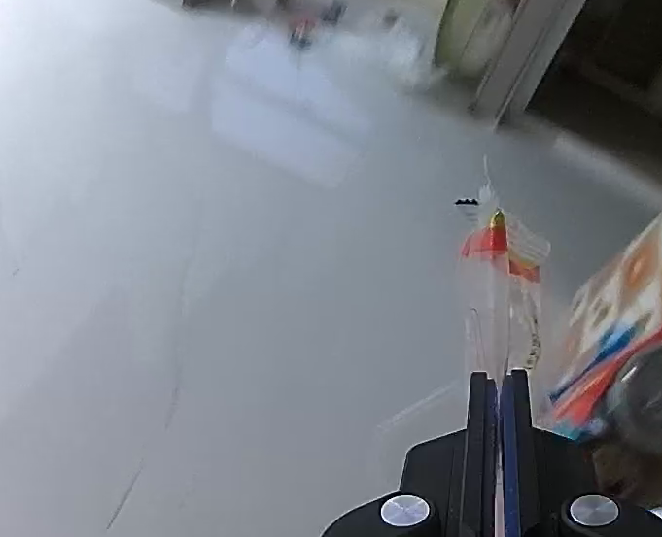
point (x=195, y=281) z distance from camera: 796 millimeters
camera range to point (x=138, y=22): 1183 millimeters
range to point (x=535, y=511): 79 millimeters
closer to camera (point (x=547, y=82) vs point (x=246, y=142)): point (x=246, y=142)
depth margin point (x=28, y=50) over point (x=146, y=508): 447 millimeters
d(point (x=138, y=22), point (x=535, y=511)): 1321 millimeters
